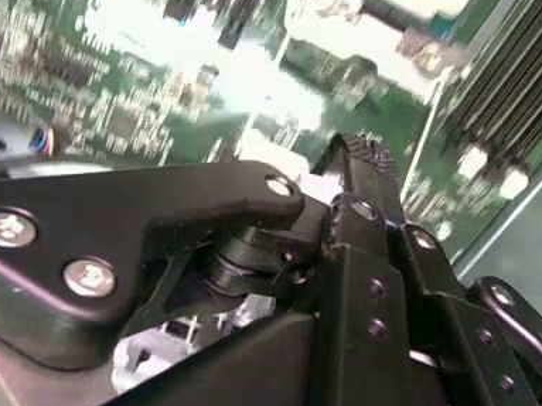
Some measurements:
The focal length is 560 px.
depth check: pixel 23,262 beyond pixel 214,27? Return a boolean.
False

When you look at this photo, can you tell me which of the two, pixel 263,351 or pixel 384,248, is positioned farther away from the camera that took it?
pixel 384,248

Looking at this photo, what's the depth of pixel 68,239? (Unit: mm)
74

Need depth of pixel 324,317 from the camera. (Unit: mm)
84

